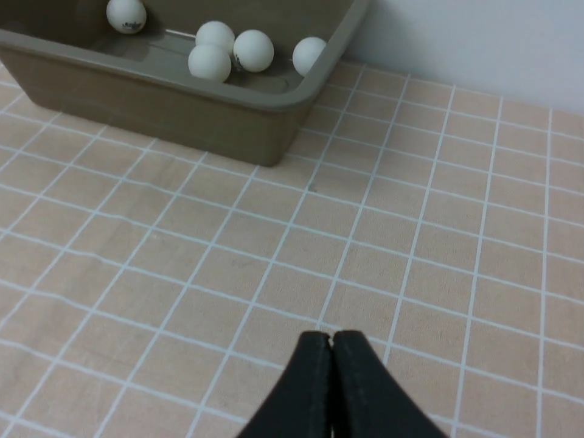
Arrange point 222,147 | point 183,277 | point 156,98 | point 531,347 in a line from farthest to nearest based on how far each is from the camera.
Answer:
point 222,147 > point 156,98 > point 183,277 > point 531,347

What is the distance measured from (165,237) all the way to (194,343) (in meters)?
0.10

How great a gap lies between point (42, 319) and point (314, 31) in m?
0.37

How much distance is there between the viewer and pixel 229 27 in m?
0.60

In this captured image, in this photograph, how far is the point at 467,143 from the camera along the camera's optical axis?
1.658 feet

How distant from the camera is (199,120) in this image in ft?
1.46

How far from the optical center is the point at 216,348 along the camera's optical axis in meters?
0.35

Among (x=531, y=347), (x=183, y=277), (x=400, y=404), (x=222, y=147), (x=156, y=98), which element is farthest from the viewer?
(x=222, y=147)

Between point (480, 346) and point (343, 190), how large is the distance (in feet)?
0.55

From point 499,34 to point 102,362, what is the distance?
447 mm

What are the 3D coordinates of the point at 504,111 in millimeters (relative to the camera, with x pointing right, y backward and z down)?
(209, -540, -106)

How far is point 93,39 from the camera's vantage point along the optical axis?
597 mm

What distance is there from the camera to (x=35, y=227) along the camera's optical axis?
421 mm

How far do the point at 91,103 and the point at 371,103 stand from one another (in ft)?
0.84

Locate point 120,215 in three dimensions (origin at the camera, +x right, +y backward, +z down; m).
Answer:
(-0.132, -0.431, -0.002)

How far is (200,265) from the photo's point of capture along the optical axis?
1.310 ft

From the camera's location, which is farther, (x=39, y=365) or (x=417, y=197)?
(x=417, y=197)

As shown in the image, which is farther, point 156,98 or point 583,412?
point 156,98

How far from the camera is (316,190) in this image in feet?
1.50

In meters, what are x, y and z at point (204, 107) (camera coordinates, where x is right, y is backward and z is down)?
(-0.067, -0.427, -0.085)

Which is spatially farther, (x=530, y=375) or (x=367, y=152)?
(x=367, y=152)

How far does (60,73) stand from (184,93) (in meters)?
0.12

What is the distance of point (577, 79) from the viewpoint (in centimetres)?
52.2
